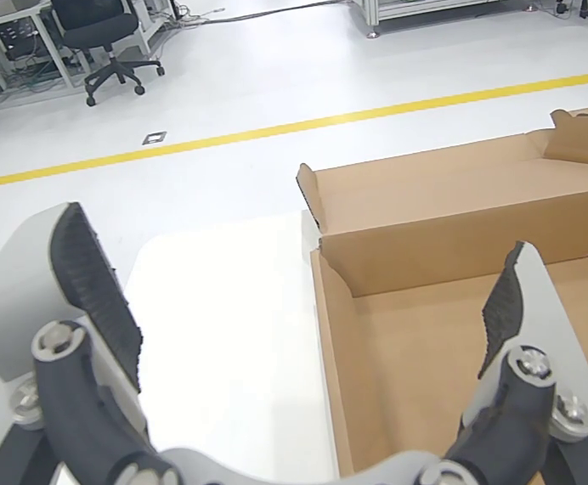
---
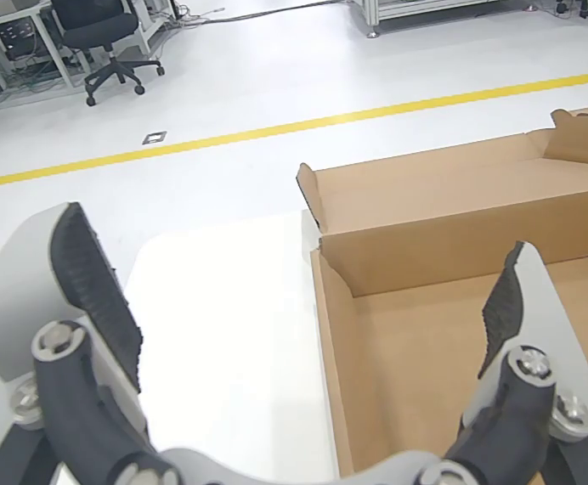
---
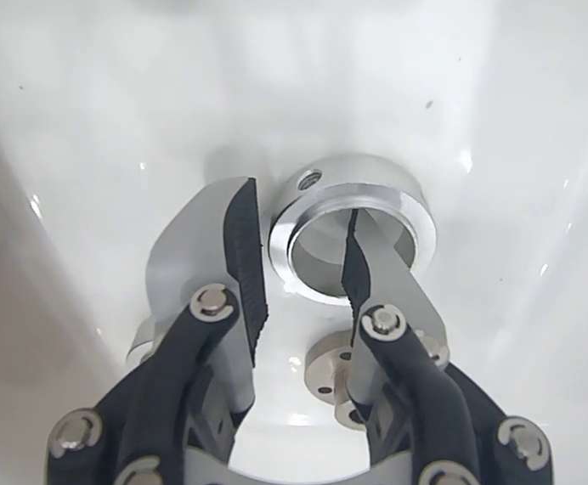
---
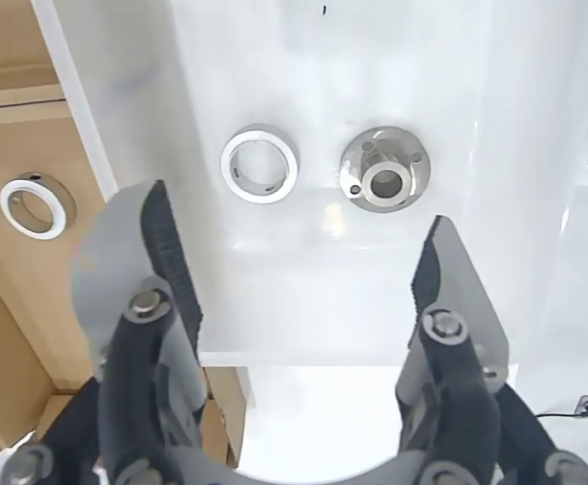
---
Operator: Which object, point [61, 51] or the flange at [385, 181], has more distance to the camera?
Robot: the flange at [385, 181]
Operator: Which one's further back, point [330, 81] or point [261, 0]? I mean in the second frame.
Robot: point [261, 0]
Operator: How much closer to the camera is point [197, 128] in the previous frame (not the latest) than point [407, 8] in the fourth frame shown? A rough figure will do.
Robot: 0.1 metres
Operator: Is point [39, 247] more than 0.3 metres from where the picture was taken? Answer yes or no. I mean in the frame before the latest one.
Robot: no
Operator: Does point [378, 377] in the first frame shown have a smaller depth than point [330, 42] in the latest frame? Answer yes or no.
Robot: no
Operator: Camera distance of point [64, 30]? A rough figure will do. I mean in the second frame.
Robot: about 2.7 metres
